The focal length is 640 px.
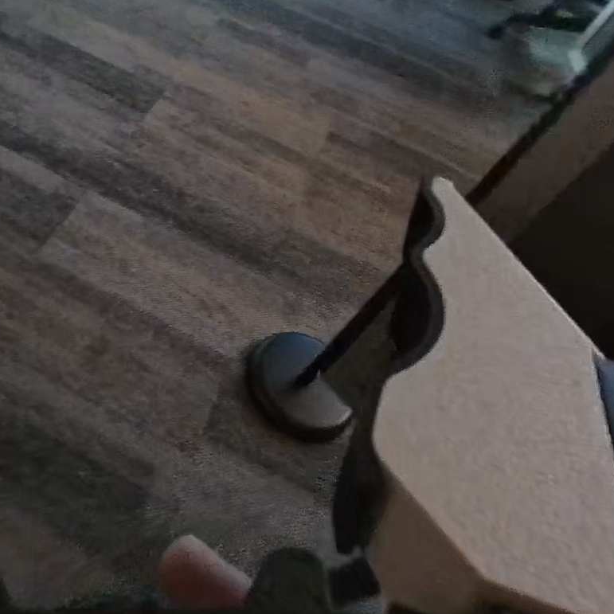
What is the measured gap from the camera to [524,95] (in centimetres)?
257.3

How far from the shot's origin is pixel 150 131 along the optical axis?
1728 millimetres

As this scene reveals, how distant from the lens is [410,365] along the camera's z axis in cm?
9.2

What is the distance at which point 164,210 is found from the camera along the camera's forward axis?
1.596m

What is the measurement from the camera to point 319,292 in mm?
1662

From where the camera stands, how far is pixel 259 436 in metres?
1.385

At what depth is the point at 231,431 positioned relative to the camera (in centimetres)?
136.3

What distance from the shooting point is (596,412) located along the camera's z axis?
89mm
